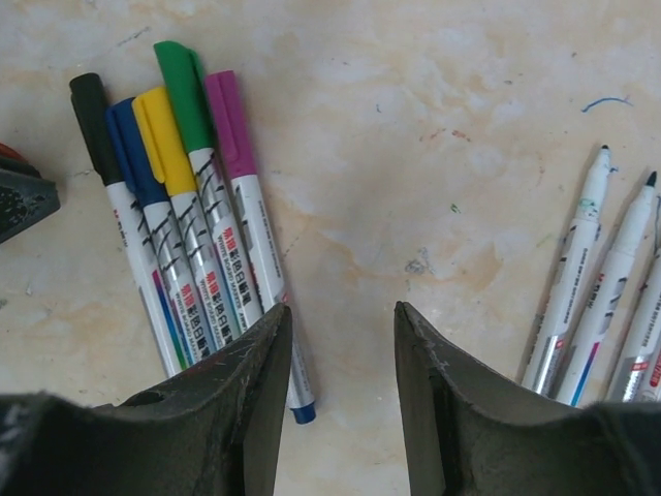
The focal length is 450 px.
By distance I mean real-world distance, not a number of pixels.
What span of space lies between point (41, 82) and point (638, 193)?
0.244 metres

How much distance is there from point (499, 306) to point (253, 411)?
0.419ft

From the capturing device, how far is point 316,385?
0.185m

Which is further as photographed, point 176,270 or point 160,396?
point 176,270

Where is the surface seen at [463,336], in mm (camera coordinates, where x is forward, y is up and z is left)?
(182, -37, -55)

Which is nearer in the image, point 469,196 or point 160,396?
point 160,396

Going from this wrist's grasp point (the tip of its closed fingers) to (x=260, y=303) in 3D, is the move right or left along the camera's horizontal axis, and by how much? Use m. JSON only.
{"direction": "left", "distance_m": 0.032}

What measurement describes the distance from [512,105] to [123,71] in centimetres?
15.6

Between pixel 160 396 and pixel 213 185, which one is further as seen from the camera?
pixel 213 185

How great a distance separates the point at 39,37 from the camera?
0.593 ft

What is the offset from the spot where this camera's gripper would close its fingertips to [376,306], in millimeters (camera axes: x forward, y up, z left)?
(33, -2, -14)

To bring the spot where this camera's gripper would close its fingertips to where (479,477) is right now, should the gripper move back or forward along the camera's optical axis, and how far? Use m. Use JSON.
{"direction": "back", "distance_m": 0.094}

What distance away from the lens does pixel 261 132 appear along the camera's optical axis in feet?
0.591

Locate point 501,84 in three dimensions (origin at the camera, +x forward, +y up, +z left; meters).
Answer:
(0.176, 0.066, -0.069)

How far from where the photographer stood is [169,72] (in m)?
0.170

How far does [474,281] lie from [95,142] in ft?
0.515

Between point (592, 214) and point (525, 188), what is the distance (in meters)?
0.028

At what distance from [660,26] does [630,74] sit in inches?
0.90

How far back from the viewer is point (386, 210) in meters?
0.180

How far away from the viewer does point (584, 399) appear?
0.179m

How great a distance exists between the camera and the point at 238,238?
6.92 inches

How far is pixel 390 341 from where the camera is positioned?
0.183 metres

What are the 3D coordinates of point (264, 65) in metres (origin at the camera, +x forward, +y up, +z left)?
(0.179, 0.072, 0.026)

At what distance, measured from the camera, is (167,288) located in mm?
176

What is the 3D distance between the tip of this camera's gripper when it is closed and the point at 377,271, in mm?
38
